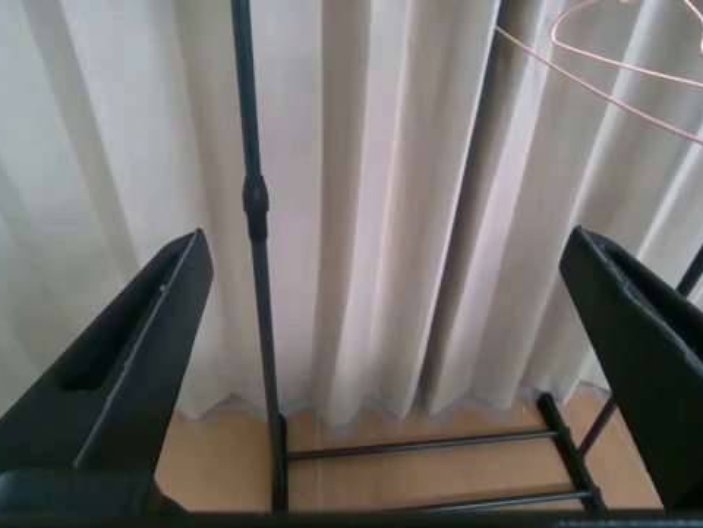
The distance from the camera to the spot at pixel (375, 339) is 46.5 inches.
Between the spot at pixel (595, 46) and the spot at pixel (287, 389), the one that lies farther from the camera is the spot at pixel (287, 389).
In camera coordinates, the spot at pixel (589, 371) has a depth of 53.9 inches.
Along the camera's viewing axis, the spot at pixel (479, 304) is 43.0 inches out.
